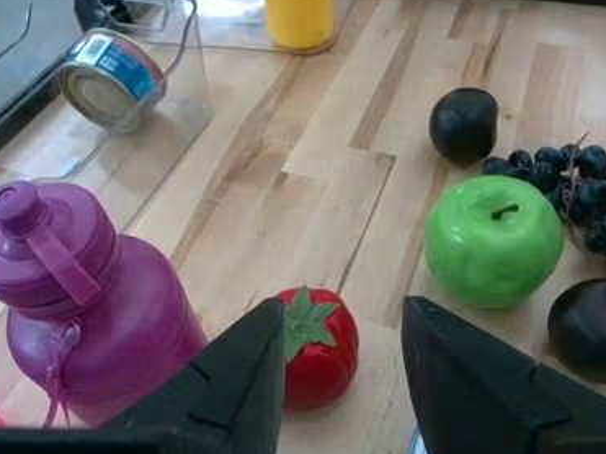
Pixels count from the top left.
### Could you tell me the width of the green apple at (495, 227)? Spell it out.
eight centimetres

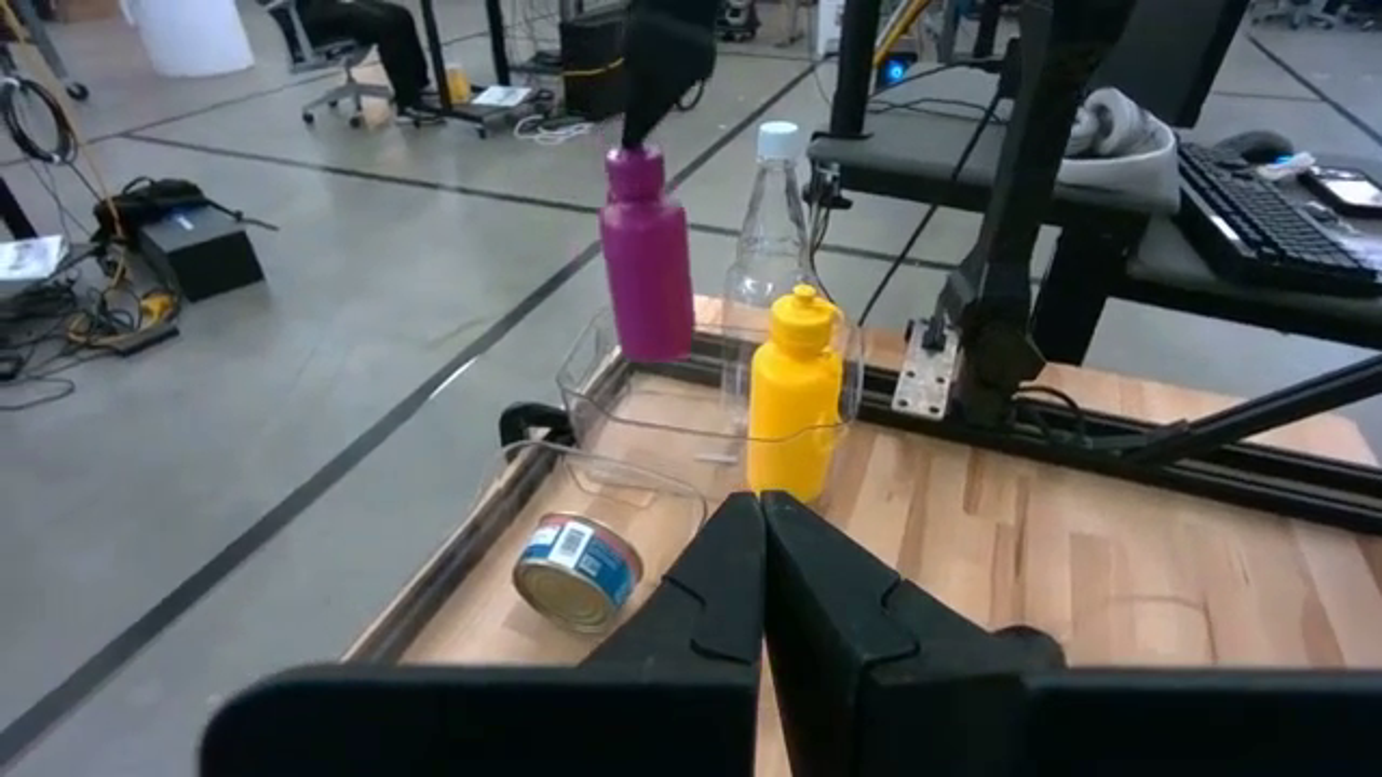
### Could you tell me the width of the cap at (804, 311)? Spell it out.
five centimetres

